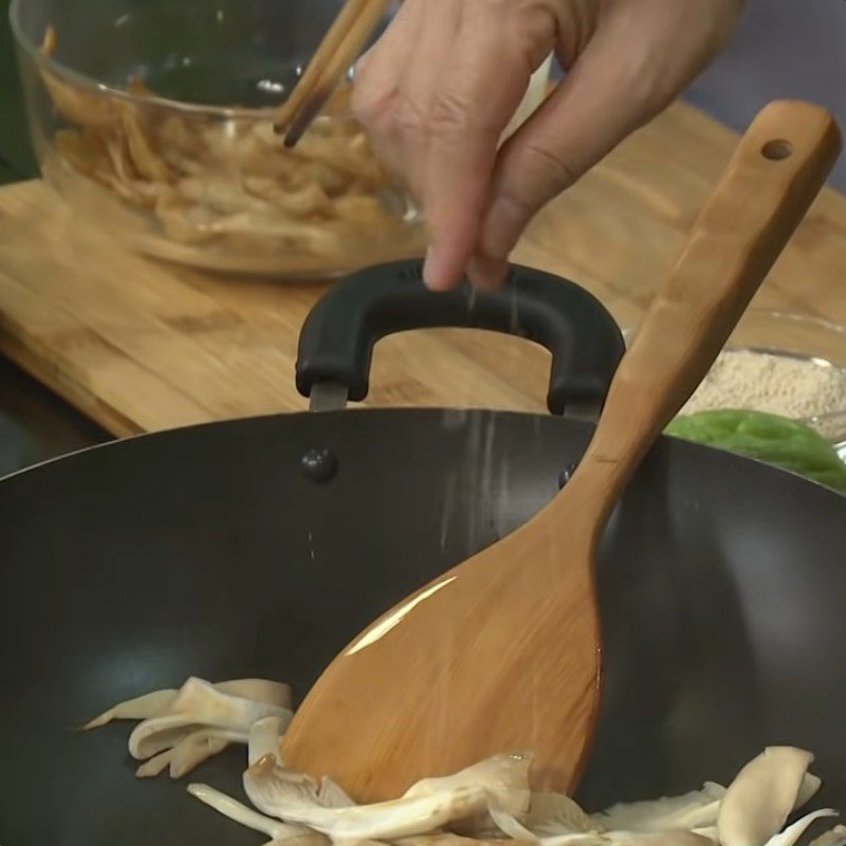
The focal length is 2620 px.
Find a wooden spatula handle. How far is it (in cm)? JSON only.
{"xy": [714, 281], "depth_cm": 87.1}
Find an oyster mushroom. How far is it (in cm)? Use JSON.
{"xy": [392, 813], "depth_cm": 81.5}
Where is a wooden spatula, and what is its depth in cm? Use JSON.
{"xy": [543, 572], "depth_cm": 86.0}
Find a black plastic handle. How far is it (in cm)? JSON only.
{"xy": [459, 307], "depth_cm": 92.6}
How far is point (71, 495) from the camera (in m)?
0.884
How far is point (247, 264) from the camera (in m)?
1.167
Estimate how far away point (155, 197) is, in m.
1.157
